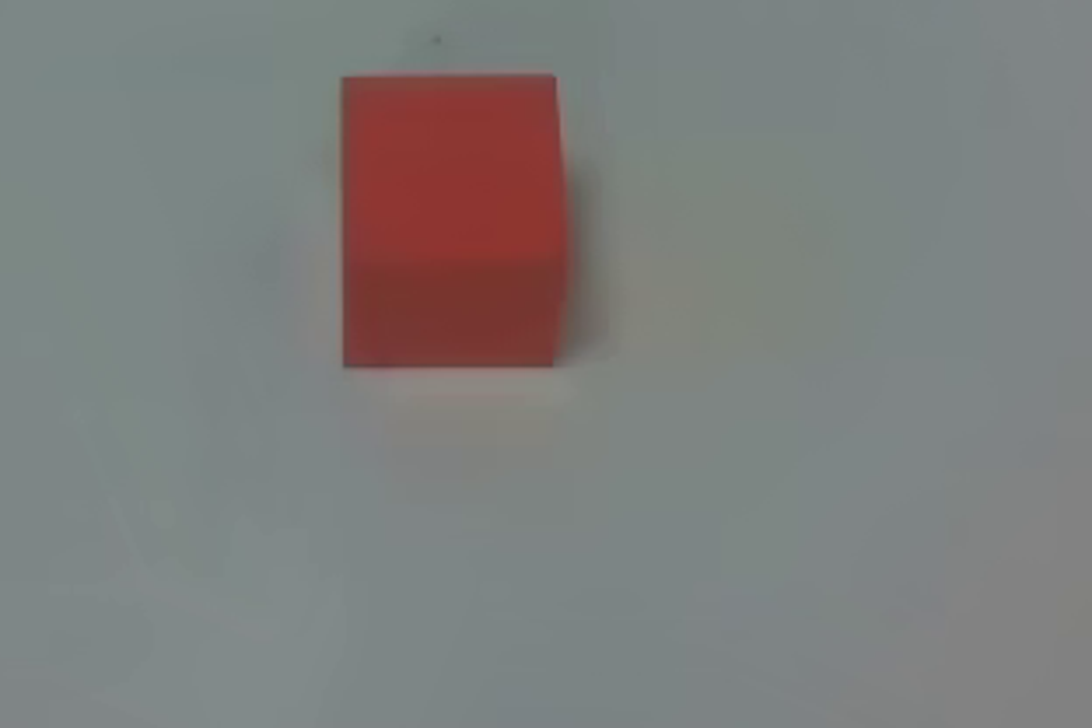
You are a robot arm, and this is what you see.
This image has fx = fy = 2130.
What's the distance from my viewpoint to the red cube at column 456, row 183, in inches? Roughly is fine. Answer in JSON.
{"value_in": 15}
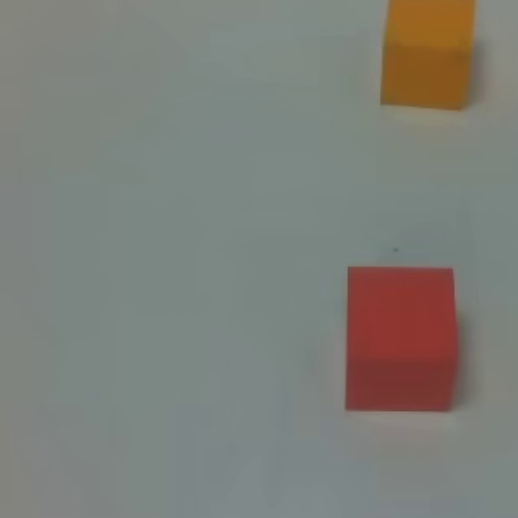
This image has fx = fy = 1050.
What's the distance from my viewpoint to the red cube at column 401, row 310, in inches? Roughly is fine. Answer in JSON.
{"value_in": 15}
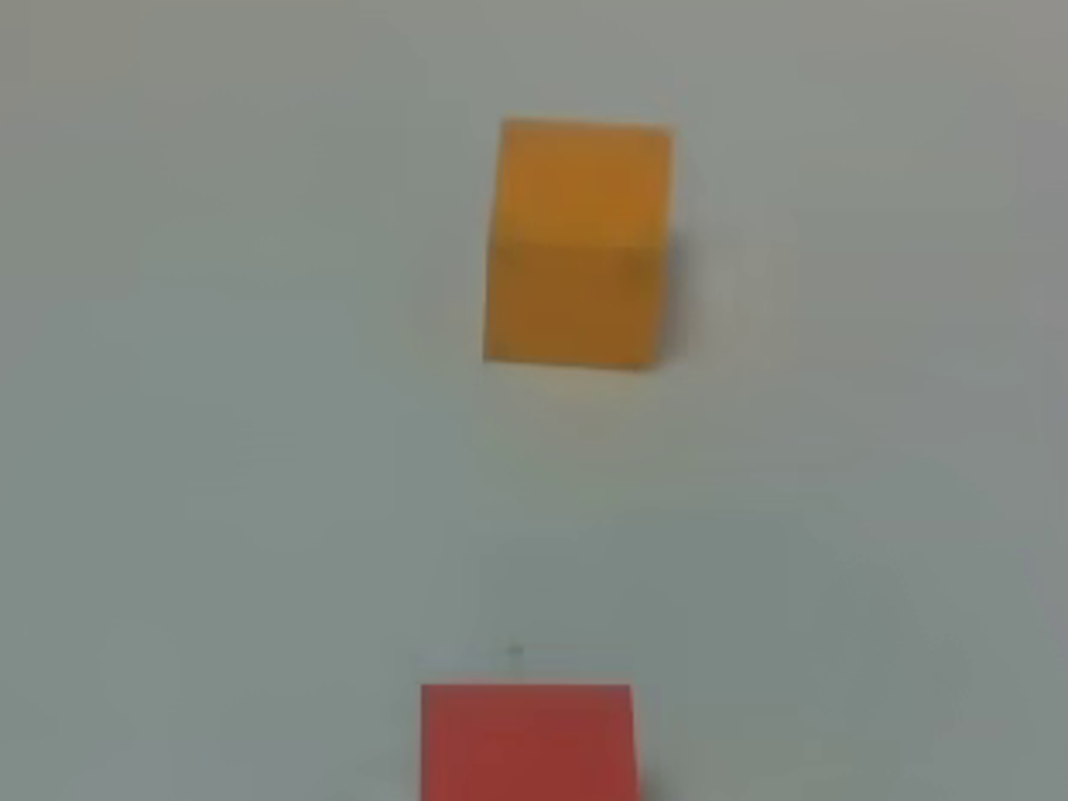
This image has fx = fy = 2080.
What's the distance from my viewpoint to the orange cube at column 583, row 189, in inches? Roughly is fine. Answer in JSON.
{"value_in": 19}
